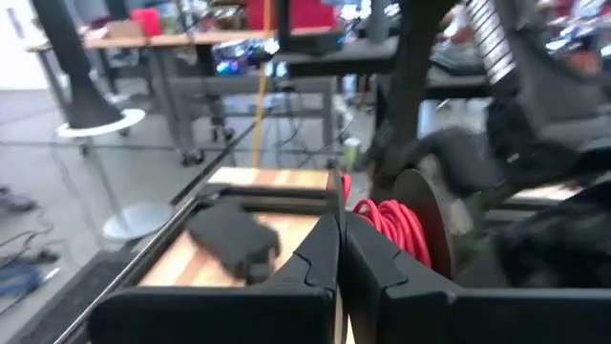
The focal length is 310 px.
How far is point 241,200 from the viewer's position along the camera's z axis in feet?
2.024

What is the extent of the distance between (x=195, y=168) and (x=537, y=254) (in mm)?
2558

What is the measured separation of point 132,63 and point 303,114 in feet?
7.024

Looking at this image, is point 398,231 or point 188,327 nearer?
point 188,327

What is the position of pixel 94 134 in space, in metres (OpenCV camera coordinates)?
(-1.030, -0.196, 1.475)

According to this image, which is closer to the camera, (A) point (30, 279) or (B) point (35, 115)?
(A) point (30, 279)

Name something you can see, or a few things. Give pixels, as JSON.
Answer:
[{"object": "red cord", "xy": [390, 222]}]

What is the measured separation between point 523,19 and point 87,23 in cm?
304.8

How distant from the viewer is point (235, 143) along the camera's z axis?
9.381 ft

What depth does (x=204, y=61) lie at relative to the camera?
260.4 cm

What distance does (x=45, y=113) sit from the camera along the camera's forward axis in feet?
12.998

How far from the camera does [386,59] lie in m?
0.810

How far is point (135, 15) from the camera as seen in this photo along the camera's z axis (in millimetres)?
2213

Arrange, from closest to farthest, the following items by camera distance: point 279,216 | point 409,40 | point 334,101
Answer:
point 409,40, point 279,216, point 334,101

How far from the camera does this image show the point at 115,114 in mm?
1584

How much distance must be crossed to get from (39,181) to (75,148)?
692 mm

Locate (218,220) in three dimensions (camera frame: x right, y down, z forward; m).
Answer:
(-0.151, 0.076, 0.521)

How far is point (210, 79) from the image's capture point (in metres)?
2.177
